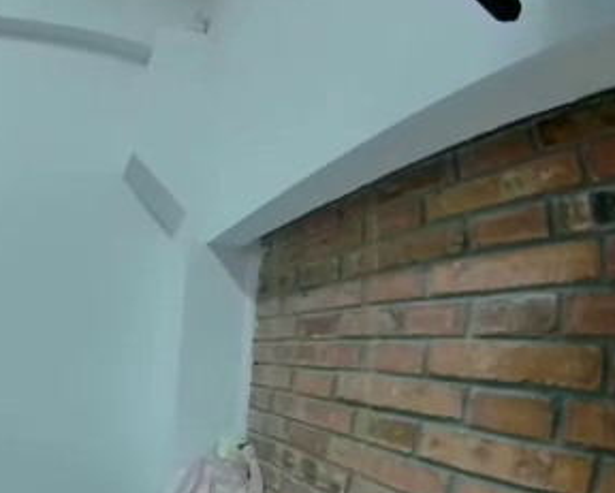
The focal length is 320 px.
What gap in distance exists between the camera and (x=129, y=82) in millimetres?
981

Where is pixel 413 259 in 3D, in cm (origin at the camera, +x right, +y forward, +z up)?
(16.9, 55.1, -1.6)

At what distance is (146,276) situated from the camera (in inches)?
32.46

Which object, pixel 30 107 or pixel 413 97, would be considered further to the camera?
pixel 30 107

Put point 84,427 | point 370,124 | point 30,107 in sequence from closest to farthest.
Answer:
point 370,124 < point 84,427 < point 30,107

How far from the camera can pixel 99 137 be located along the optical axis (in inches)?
33.75

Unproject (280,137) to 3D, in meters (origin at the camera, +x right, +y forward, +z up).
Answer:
(-0.043, 0.645, 0.207)

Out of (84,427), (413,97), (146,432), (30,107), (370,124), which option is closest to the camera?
(413,97)

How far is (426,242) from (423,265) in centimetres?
3.7

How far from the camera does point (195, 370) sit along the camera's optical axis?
70.9 centimetres

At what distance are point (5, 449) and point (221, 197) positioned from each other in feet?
2.77

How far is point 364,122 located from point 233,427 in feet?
2.35

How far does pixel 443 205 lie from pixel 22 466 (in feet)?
3.43

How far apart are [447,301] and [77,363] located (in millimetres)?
803

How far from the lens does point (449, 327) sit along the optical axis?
0.47m

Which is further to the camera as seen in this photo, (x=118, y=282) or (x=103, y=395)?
(x=118, y=282)

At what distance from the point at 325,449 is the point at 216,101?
0.96 meters

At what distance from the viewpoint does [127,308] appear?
75.8 centimetres

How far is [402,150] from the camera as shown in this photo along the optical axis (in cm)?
50.1

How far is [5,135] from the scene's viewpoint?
2.223 feet

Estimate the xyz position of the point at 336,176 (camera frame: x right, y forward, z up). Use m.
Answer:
(0.048, 0.566, 0.114)

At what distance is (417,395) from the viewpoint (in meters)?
0.46
